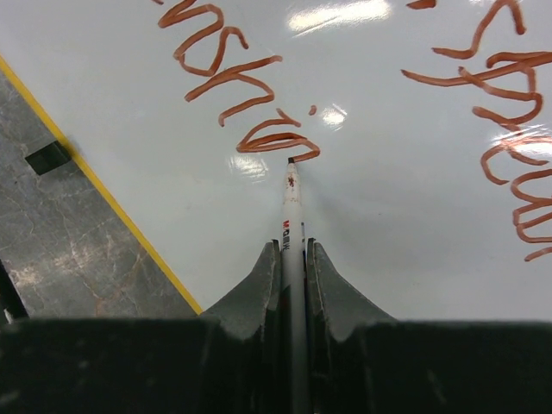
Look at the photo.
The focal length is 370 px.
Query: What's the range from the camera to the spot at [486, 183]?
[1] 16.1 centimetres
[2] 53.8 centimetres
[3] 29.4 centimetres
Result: [1] 16.1 centimetres
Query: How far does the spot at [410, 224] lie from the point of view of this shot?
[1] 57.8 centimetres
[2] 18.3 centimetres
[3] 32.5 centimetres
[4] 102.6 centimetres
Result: [2] 18.3 centimetres
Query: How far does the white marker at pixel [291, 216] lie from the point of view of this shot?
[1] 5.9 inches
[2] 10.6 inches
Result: [1] 5.9 inches
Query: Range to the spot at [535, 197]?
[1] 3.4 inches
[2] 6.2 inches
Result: [2] 6.2 inches
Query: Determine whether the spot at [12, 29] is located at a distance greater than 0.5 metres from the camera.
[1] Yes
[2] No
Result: [2] No
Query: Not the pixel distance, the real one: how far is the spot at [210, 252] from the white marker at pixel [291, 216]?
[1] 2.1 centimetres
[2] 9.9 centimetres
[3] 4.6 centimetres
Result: [2] 9.9 centimetres
